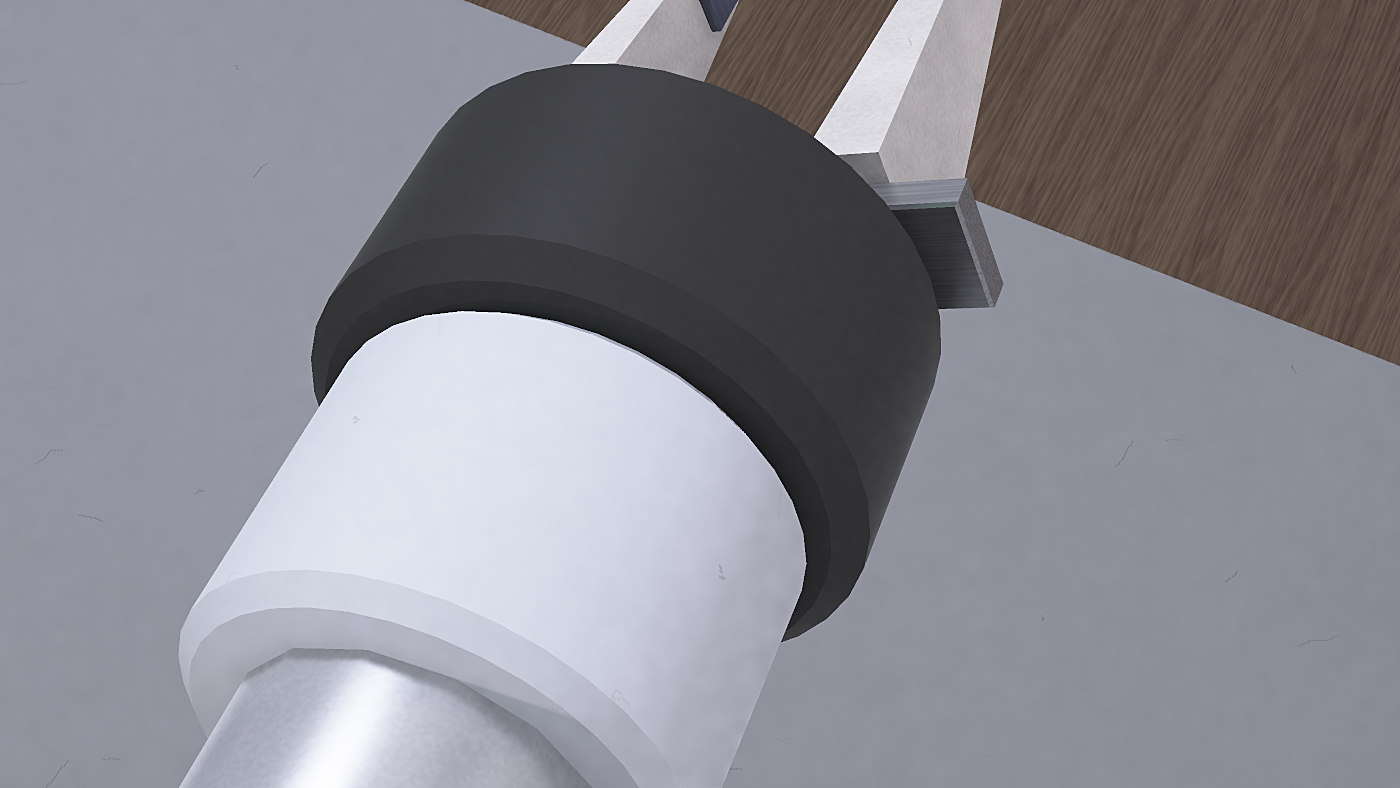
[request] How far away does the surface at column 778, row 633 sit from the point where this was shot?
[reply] approximately 0.28 m
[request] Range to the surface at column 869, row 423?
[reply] approximately 0.29 m
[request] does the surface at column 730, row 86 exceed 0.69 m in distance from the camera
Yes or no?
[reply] yes
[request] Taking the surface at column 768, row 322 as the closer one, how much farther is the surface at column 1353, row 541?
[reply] approximately 0.38 m
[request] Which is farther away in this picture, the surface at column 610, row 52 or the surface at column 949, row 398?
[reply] the surface at column 949, row 398
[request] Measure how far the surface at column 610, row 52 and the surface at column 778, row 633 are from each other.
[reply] approximately 0.12 m
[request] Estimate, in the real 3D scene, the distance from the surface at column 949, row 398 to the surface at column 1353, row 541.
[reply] approximately 0.13 m
